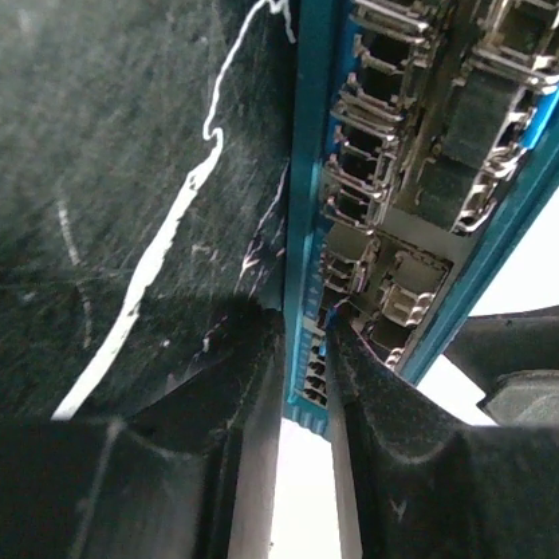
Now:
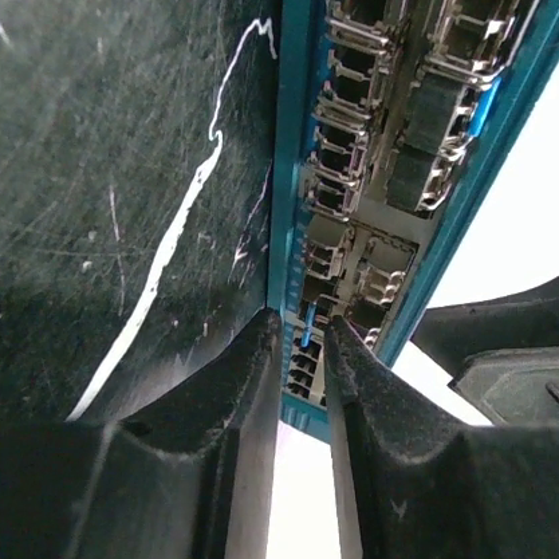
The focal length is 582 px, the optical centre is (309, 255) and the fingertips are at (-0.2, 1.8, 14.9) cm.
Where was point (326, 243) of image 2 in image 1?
[347, 256]
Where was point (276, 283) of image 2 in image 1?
[294, 289]
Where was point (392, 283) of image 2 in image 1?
[419, 305]
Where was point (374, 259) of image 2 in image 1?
[401, 276]
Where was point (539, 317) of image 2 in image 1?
out of view
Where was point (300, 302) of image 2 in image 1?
[319, 310]
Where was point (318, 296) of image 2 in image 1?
[338, 304]
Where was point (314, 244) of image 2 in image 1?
[333, 256]
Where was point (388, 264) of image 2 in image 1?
[416, 283]
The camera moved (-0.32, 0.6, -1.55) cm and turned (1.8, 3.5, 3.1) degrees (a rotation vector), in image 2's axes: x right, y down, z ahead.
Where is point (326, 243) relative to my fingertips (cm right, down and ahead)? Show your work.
In image 1: (347, 256)
Lens distortion: small
With the camera's turn undone = (347, 256) rotated by (-1.8, -3.5, -3.1) degrees = (312, 273)
Shift in y = 273 - 243 = 30 px
Pixels from centre = 273 - 255 = 18 px
Depth = (focal length * move down - pixels from centre * move ahead) / shift = (582 * 0.6 - 18 * (-1.55)) / 30 = (349.2 - (-27.9)) / 30 = 377.1 / 30 = 12.6 cm
Right of the camera = (x - centre x) * depth / focal length = (326 - 309) * 12.6 / 582 = 0.4 cm
Down from the camera = (y - centre y) * depth / focal length = (243 - 255) * 12.6 / 582 = -0.3 cm
From the fingertips = (right, down, depth) - fingertips = (0.4, -0.3, 12.6) - (-0.2, 1.8, 14.9) = (0.6, -2.1, -2.3) cm
Between the fingers? no
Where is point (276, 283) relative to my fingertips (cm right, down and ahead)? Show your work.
In image 1: (294, 289)
Lens distortion: small
With the camera's turn undone = (294, 289) rotated by (-1.8, -3.5, -3.1) degrees = (261, 309)
Shift in y = 309 - 283 = 26 px
Pixels from centre = 309 - 255 = 54 px
Depth = (focal length * move down - pixels from centre * move ahead) / shift = (582 * 0.6 - 54 * (-1.55)) / 26 = (349.2 - (-83.7)) / 26 = 432.9 / 26 = 16.6 cm
Right of the camera = (x - centre x) * depth / focal length = (276 - 309) * 16.6 / 582 = -0.9 cm
Down from the camera = (y - centre y) * depth / focal length = (283 - 255) * 16.6 / 582 = 0.8 cm
From the fingertips = (right, down, depth) - fingertips = (-0.9, 0.8, 16.6) - (-0.2, 1.8, 14.9) = (-0.7, -1.0, 1.7) cm
Between the fingers? no
